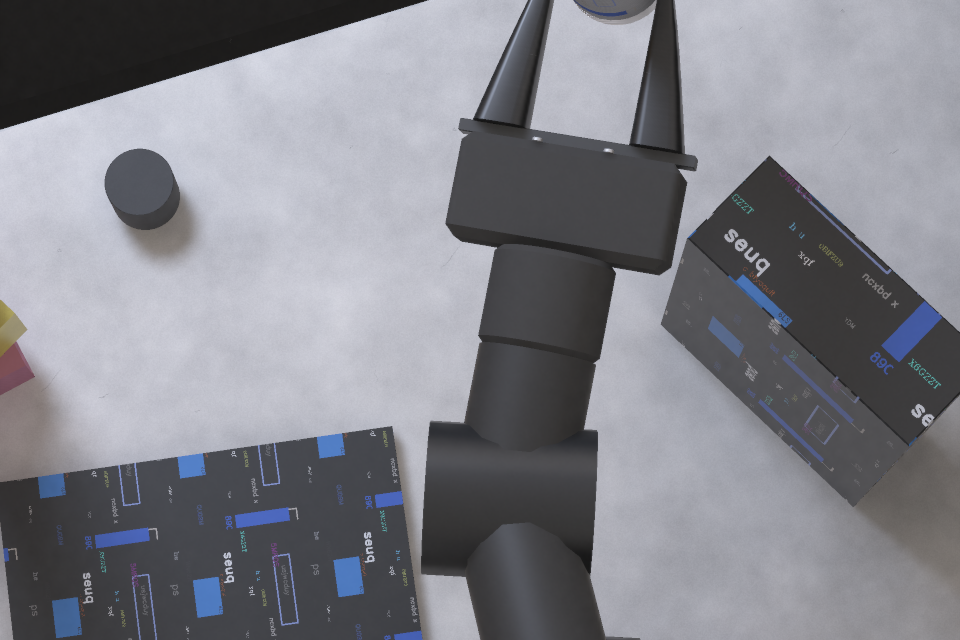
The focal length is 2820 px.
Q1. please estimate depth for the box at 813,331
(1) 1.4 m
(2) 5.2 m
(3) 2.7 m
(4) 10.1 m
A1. (1) 1.4 m

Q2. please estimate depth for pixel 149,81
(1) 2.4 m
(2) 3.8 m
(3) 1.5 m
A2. (1) 2.4 m

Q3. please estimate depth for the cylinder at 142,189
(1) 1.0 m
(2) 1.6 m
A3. (2) 1.6 m

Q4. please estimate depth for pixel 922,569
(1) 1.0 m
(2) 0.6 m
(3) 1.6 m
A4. (3) 1.6 m

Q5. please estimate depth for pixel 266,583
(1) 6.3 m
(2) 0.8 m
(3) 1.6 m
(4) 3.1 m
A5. (3) 1.6 m

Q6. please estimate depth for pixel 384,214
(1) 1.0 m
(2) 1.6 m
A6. (2) 1.6 m

